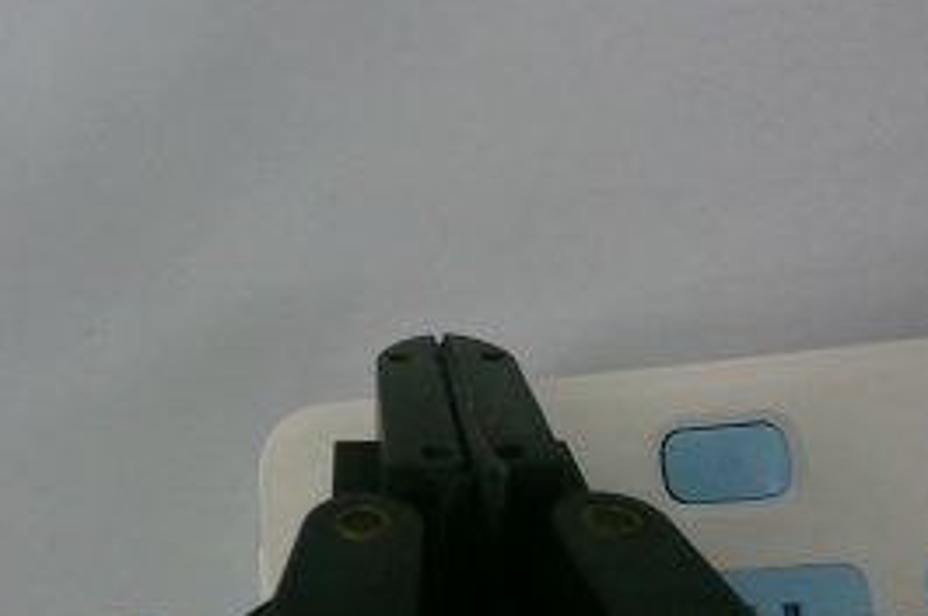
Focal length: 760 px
breadth of the blue switch button at (726, 460) (cm): 1
estimated depth of the blue switch button at (726, 460) (cm): 12
the blue switch button at (726, 460) max extent (cm): 2
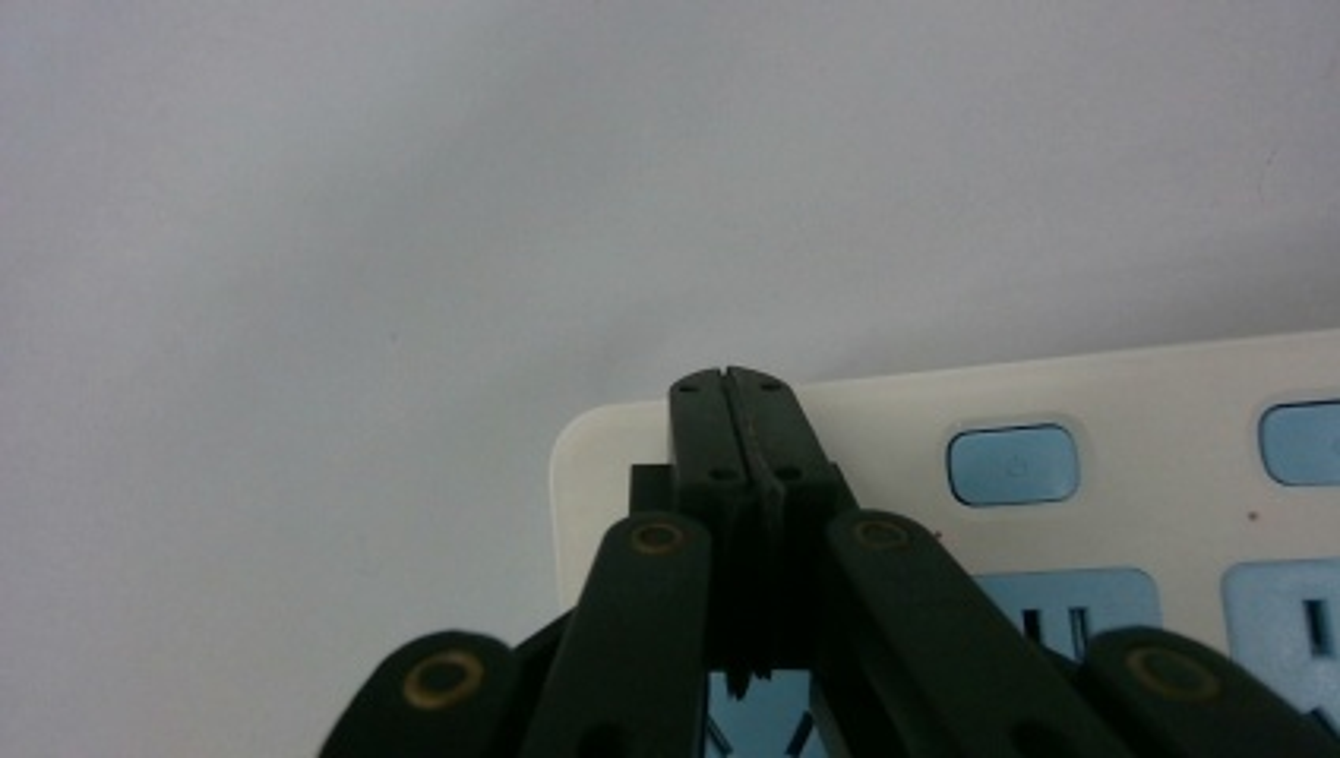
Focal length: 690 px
breadth of the small blue button at (1012, 465) (cm): 1
estimated depth of the small blue button at (1012, 465) (cm): 10
the small blue button at (1012, 465) max extent (cm): 2
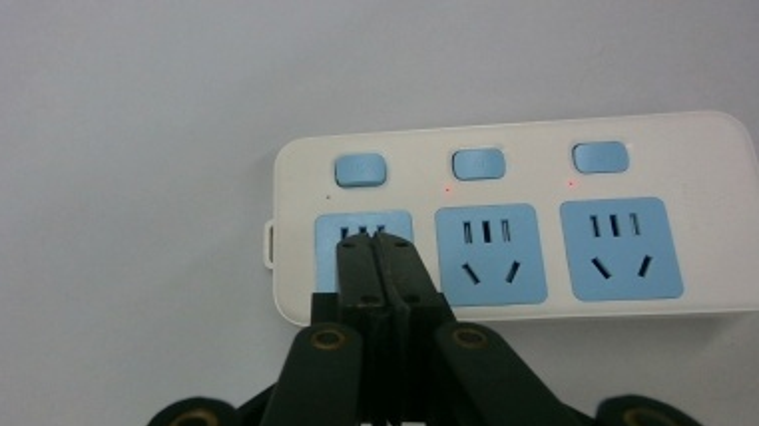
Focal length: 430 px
estimated depth of the power strip at (512, 213) (cm): 15
the blue switch at (359, 172) max extent (cm): 2
